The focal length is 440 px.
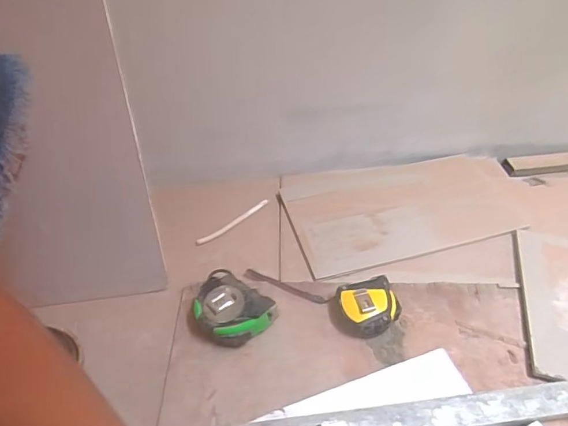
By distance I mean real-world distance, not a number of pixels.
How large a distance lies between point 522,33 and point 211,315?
0.57m

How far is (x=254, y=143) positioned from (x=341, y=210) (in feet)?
0.58

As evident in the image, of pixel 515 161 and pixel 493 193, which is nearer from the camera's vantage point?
pixel 493 193

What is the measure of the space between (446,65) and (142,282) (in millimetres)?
531

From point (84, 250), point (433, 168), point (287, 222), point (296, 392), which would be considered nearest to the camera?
point (296, 392)

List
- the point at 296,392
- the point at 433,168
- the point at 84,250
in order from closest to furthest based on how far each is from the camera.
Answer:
1. the point at 296,392
2. the point at 84,250
3. the point at 433,168

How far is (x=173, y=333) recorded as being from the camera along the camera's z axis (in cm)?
58.0

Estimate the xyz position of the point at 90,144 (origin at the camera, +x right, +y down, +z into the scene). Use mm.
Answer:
(-214, -76, 492)

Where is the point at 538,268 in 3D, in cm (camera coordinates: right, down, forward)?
(36.3, 7.9, 63.4)

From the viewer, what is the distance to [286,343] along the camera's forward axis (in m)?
0.56

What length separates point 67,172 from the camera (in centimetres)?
51.7

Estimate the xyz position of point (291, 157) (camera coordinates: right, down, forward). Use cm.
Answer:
(1.3, -9.4, 75.9)

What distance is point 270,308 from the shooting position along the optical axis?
542mm

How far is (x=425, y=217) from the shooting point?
71.1 centimetres

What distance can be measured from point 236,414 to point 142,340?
0.531 ft

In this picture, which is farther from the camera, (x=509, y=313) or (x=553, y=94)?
(x=553, y=94)

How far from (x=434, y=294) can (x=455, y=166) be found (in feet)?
0.94

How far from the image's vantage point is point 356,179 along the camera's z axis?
766mm

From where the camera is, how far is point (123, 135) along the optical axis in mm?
482

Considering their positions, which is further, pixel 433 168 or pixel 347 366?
pixel 433 168

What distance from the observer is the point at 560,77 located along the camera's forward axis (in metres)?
0.70

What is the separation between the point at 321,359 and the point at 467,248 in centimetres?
28.9

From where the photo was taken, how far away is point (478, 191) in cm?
76.0
